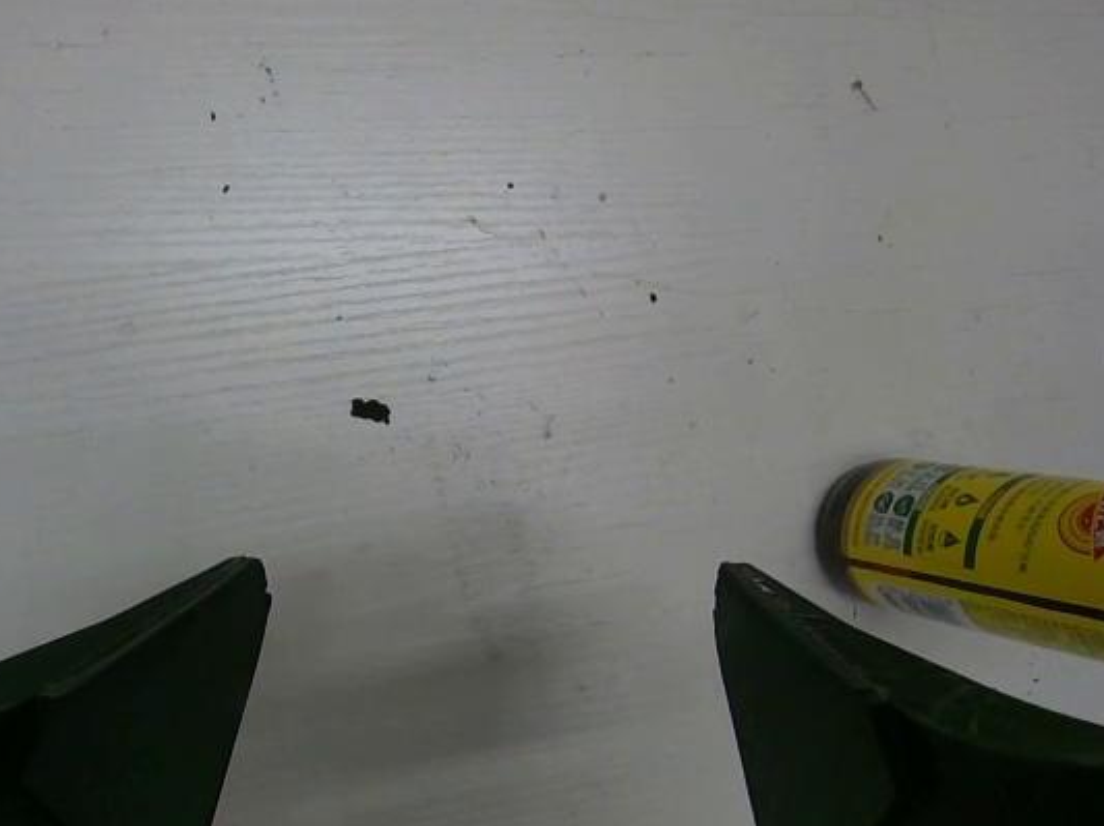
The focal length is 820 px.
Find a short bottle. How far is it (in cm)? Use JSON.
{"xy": [1071, 564], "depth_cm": 16.5}
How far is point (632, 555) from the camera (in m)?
0.234
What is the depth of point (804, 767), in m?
0.103
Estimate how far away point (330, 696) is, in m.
0.217
